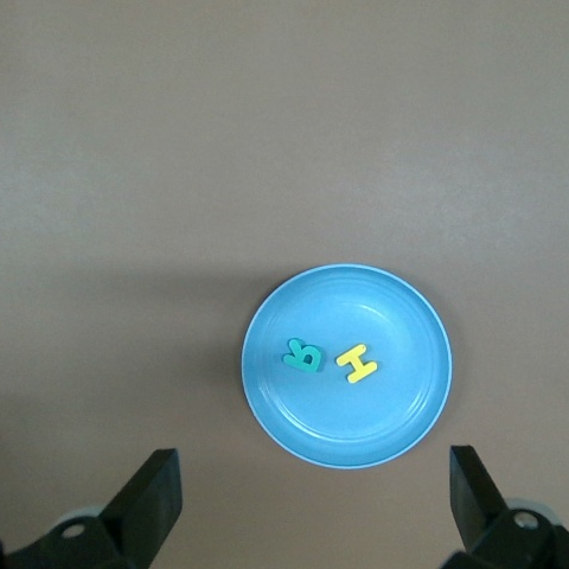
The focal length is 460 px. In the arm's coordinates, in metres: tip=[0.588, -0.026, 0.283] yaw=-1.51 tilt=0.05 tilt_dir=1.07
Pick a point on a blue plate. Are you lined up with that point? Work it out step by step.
Blue plate: at (421, 421)
Spot straight below the gripper: (345, 322)
Offset right in the picture ≈ 0.072 m
Offset up in the picture ≈ -0.096 m
Picture right, in the arm's axes = (cos(yaw), sin(yaw)) = (cos(-1.51), sin(-1.51)) = (0.061, -0.998)
Picture up, in the arm's axes = (-sin(yaw), cos(yaw)) = (0.998, 0.061)
Move = offset right · picture right + offset up · picture up = 0.072 · (0.061, -0.998) + (-0.096) · (0.998, 0.061) = (-0.091, -0.078) m
Target = tip + move = (0.588, -0.026) + (-0.091, -0.078) = (0.497, -0.104) m
Distance to move = √((-0.091)² + (-0.078)²) = 0.120 m
Lined up (within 0.02 m)? 0.120 ≥ 0.02, so no
